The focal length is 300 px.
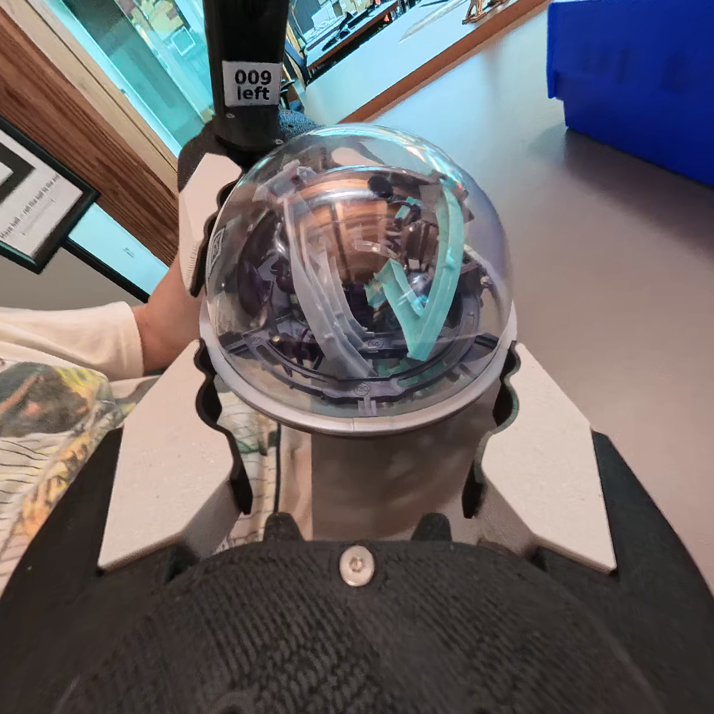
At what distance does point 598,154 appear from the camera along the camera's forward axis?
268 mm

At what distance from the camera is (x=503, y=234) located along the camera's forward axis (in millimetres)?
120

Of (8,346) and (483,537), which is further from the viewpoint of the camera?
(8,346)

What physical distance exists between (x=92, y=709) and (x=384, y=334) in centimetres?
9.4

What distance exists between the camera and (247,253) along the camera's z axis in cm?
10.9

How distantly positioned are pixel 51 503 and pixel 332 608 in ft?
0.881

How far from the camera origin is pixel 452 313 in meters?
0.109

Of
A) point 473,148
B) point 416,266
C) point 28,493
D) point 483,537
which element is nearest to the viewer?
point 416,266

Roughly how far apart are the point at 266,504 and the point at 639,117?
0.400m

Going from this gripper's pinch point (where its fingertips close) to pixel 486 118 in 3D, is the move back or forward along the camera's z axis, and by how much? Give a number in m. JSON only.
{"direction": "forward", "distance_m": 0.263}

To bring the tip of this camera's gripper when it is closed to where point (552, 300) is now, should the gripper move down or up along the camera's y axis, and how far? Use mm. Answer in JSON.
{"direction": "up", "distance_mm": 24}

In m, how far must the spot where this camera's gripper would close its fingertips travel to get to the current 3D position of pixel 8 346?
0.382

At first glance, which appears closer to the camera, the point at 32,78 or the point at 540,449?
the point at 540,449

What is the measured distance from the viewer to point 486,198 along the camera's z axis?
122 millimetres

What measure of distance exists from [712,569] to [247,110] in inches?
13.51

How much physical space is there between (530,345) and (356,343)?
0.471 feet

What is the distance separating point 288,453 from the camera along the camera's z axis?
25.1 centimetres

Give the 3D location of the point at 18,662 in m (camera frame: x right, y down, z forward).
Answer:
(-0.048, 0.044, 0.043)

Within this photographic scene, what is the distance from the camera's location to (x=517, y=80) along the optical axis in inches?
17.44

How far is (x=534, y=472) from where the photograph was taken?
0.069m

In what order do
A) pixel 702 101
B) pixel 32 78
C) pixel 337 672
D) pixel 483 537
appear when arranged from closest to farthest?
pixel 337 672, pixel 483 537, pixel 702 101, pixel 32 78

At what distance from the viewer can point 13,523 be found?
195 millimetres

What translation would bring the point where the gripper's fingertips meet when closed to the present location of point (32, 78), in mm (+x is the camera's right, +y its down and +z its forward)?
(-611, -511, 412)

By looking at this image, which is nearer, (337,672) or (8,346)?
(337,672)

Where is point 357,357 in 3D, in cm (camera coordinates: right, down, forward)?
(0.0, 0.0, 10.3)

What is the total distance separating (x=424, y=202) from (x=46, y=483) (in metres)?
0.304

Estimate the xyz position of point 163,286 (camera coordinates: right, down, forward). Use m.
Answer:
(-0.238, -0.087, 0.369)
